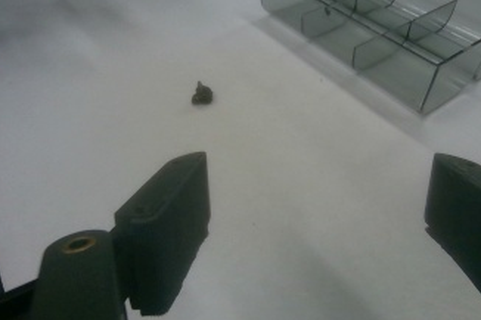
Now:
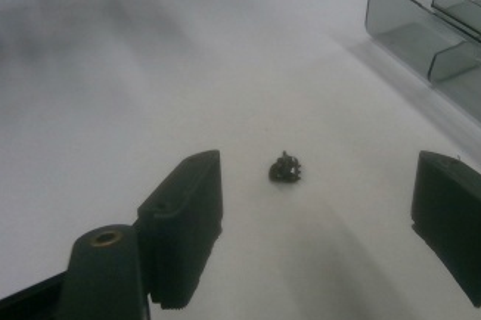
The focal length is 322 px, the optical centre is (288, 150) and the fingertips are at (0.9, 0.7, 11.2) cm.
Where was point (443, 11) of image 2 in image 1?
out of view
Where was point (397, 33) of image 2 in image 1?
[288, 10]
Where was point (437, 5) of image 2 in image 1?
out of view
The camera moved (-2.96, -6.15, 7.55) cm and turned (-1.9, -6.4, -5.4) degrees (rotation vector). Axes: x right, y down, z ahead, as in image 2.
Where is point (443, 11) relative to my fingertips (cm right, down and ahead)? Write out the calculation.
In image 1: out of view, so can't triangulate
Estimated depth ≈ 22.8 cm
Right of the camera ≈ 11.1 cm
Down from the camera ≈ -10.0 cm
From the fingertips = (right, down, depth) - fingertips = (11.1, -10.0, 22.8) - (0.9, 0.7, 11.2) = (10.2, -10.7, 11.6) cm
Is that point where the fingertips would close? no
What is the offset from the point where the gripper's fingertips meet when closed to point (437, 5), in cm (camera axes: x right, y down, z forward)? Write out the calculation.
In image 1: out of view, so can't triangulate
Estimated depth ≈ 22.8 cm
Right of the camera = (x - centre x) * depth / focal length = (437 - 288) * 22.8 / 322 = 10.6 cm
Down from the camera = (y - centre y) * depth / focal length = (5 - 150) * 22.8 / 322 = -10.3 cm
From the fingertips = (right, down, depth) - fingertips = (10.6, -10.3, 22.8) - (0.9, 0.7, 11.2) = (9.7, -11.0, 11.6) cm
Is that point where the fingertips would close? no
